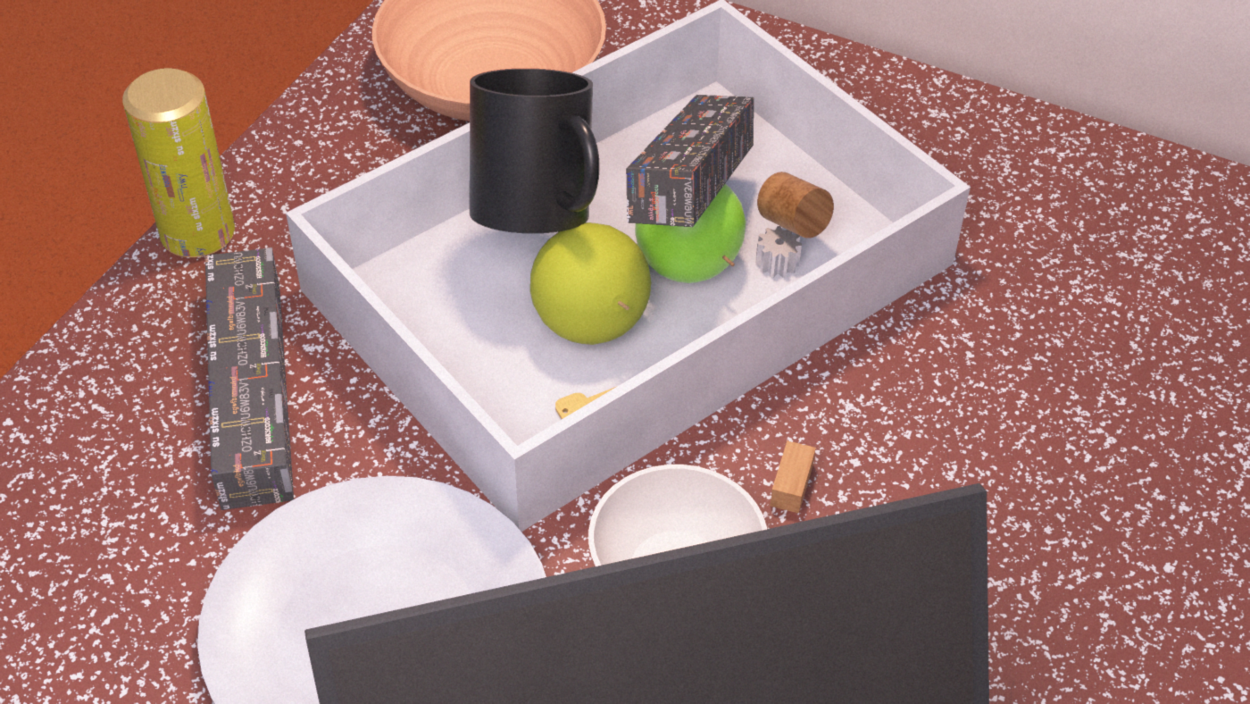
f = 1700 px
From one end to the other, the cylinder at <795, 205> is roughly 0.053 m.
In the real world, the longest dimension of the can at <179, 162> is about 0.138 m.
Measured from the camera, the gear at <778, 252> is 1.184 m away.
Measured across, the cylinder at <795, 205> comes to 0.035 m.
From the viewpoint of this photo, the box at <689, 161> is 1.057 m away.
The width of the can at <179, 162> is 0.053 m.
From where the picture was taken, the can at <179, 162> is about 1.135 m away.
